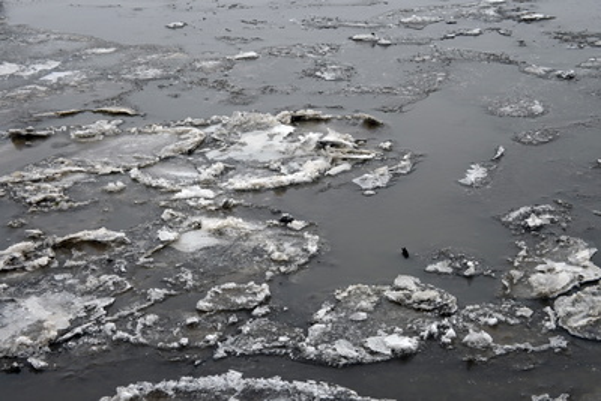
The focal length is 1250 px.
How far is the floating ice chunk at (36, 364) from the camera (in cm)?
1953.9
